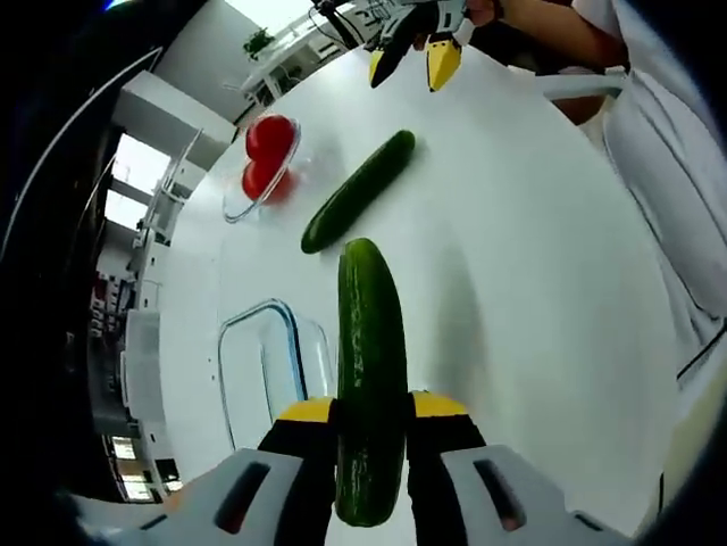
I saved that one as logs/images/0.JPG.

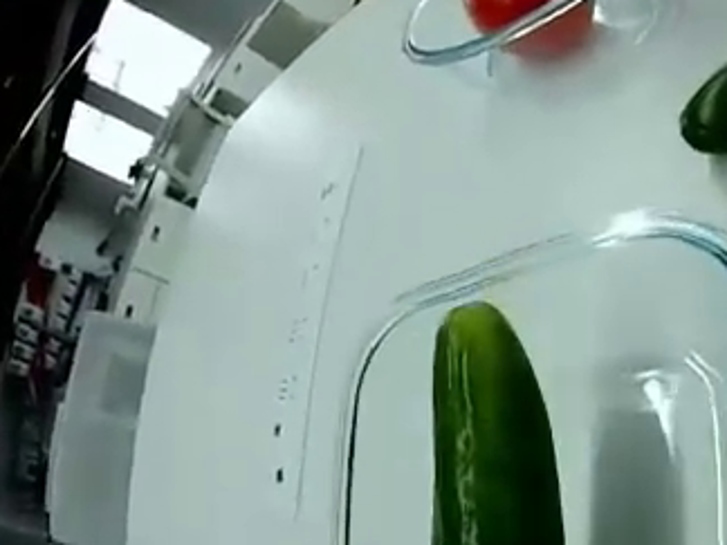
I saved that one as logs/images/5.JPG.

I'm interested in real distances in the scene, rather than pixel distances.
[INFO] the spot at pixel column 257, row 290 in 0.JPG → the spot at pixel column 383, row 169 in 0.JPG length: 0.223 meters
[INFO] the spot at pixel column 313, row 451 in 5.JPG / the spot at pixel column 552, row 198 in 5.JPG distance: 0.202 meters
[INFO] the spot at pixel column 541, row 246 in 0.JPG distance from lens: 0.147 meters
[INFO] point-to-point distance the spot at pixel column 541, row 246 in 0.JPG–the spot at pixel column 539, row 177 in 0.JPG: 0.065 meters
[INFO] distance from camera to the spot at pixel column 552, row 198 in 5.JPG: 0.208 meters
